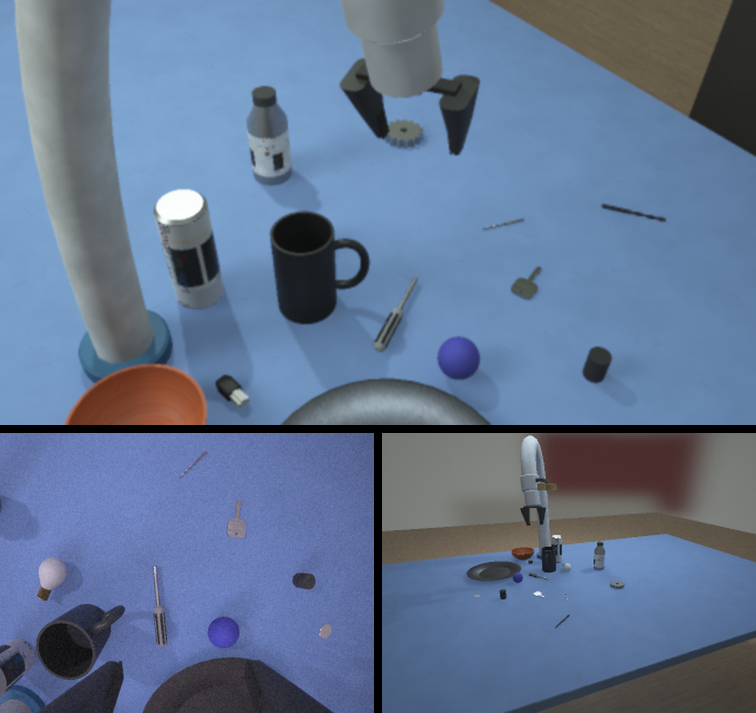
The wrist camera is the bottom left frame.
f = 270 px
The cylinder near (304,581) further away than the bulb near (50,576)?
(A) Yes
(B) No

A

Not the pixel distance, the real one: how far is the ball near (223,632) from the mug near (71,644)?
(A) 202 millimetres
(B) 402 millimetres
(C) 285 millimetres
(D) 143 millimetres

A

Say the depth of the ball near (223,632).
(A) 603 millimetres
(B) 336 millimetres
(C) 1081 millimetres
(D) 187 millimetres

B

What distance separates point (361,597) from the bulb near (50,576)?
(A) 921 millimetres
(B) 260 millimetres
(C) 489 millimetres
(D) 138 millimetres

C

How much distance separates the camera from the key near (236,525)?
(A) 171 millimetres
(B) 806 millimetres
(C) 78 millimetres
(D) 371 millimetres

D

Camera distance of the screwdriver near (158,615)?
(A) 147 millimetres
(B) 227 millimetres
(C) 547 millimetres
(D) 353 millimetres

D

